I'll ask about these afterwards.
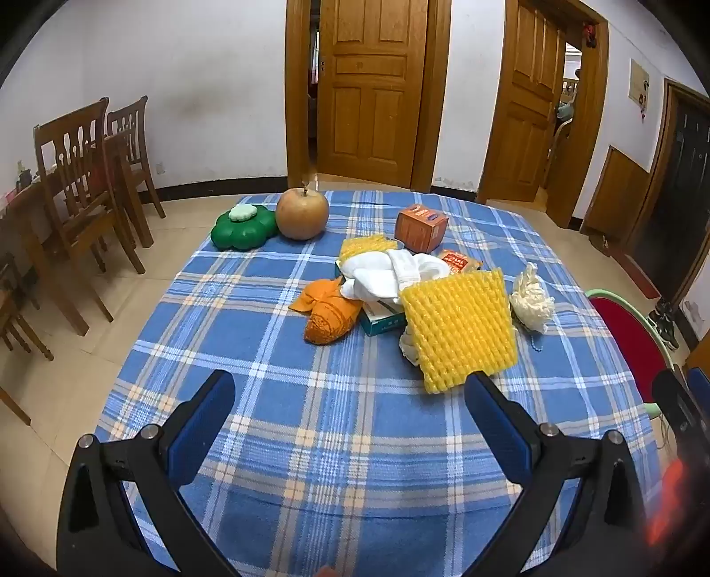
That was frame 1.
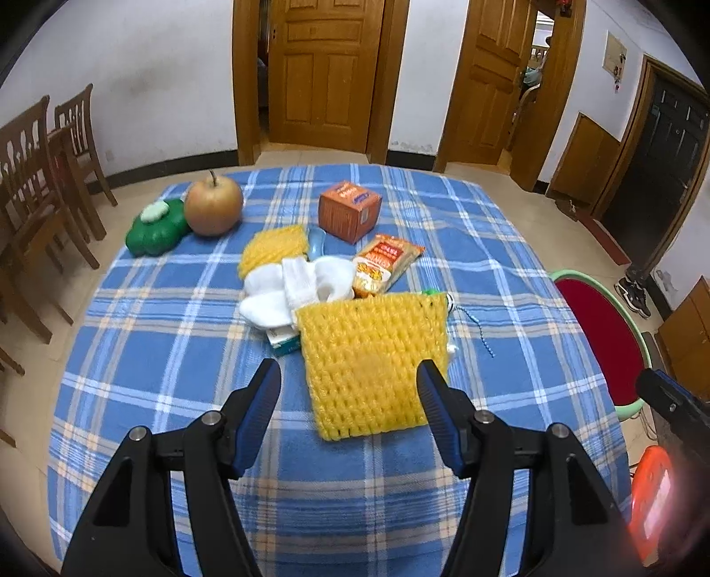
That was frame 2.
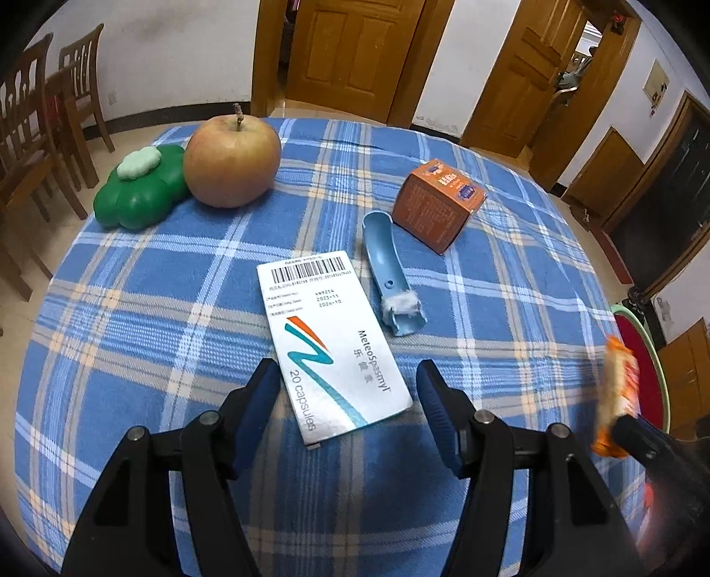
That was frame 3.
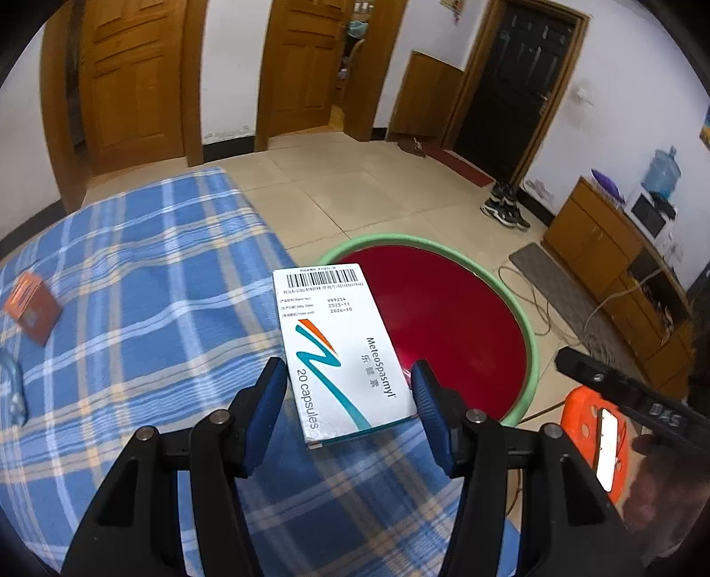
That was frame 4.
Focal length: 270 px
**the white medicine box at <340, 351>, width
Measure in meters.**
~0.05 metres.

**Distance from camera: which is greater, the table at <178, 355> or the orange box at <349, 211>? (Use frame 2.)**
The orange box.

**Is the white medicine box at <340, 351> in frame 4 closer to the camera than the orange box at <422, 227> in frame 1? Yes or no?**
Yes.

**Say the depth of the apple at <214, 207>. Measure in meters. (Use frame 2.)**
~0.24 metres.

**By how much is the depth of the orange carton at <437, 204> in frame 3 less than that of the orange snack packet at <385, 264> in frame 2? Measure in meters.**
0.07 metres.

